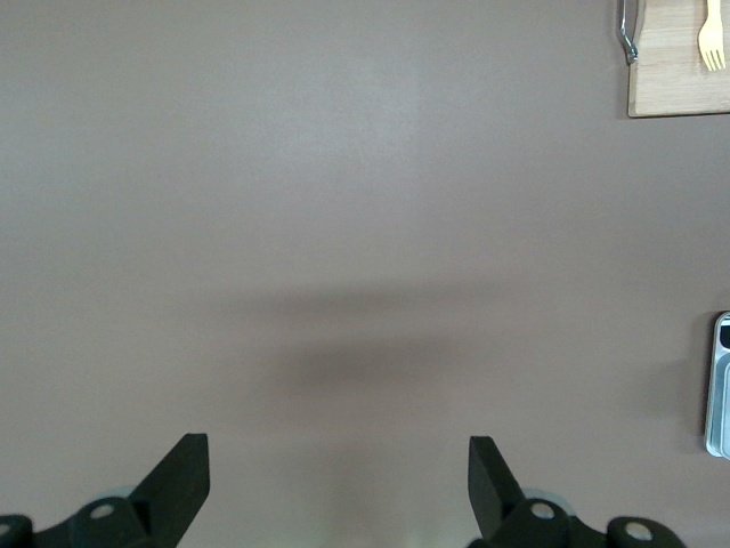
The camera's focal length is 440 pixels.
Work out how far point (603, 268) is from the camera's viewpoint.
It's 22.1 inches away.
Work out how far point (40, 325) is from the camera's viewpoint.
It's 22.6 inches away.
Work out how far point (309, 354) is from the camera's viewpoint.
It's 22.9 inches away.
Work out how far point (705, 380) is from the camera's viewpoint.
It's 23.3 inches away.
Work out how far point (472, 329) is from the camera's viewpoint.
It's 22.7 inches away.
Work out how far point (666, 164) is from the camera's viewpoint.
It's 21.1 inches away.
